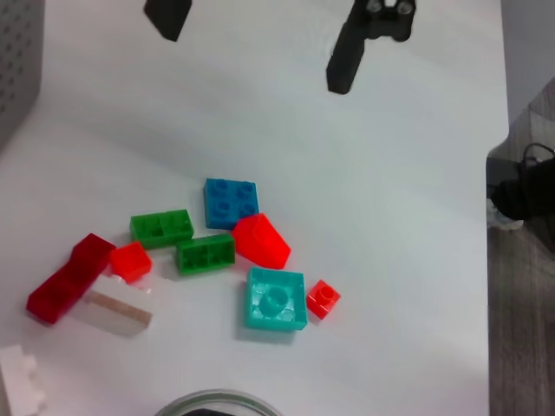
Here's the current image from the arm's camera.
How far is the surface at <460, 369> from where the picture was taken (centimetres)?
31.0
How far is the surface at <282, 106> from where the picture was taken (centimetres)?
40.0
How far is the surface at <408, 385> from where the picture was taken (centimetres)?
29.3
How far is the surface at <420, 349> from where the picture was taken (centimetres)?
30.9
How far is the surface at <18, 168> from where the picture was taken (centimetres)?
29.4
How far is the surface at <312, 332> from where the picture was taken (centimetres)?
29.3
